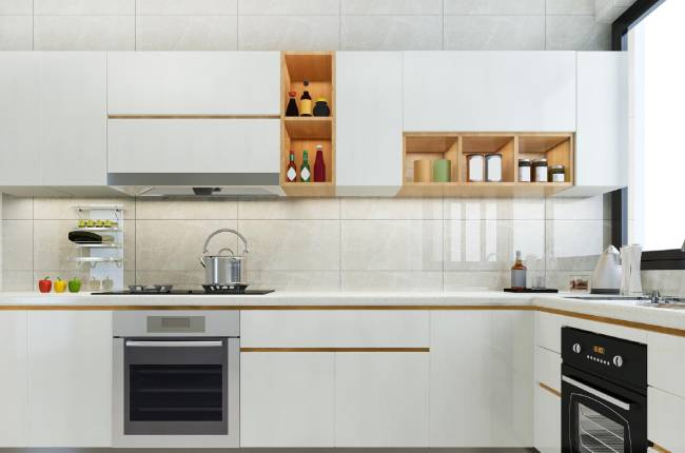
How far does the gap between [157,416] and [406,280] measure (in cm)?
158

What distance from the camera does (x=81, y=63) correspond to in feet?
9.87

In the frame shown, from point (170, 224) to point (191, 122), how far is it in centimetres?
72

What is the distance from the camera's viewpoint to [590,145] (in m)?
3.00

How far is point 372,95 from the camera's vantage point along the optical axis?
9.87ft

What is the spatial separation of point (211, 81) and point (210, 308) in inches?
48.2

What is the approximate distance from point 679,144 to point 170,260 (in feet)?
9.41

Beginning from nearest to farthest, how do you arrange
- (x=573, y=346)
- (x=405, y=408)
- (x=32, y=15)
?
(x=573, y=346)
(x=405, y=408)
(x=32, y=15)

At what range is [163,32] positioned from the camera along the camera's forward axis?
3.43m

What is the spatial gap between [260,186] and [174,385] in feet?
3.65

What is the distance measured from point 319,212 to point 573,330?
165 centimetres

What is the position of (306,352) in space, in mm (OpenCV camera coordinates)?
(-180, 623, 2730)

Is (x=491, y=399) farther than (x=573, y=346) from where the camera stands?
Yes

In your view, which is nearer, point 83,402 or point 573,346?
point 573,346

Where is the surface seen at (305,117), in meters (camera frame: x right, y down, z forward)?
(-0.21, -0.60, 3.03)

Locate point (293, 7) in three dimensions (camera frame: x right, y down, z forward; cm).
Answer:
(-30, -136, 343)

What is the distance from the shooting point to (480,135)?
9.90 feet

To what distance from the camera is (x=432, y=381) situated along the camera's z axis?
2.73 metres

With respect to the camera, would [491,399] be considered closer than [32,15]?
Yes

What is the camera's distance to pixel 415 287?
3.38 metres

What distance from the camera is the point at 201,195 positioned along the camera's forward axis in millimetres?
3238

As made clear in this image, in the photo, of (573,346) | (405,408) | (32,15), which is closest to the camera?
(573,346)

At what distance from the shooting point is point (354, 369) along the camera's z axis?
107 inches
